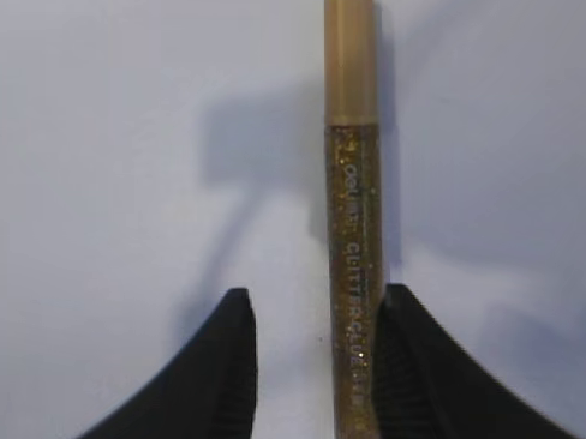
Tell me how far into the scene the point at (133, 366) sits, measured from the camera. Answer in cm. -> 18.6 centimetres
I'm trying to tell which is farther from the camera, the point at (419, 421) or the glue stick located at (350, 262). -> the glue stick located at (350, 262)
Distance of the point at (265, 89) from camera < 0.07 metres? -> no
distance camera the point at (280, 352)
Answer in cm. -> 18.0 centimetres
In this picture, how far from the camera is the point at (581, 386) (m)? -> 0.172 metres
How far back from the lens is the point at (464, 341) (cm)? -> 17.3 centimetres
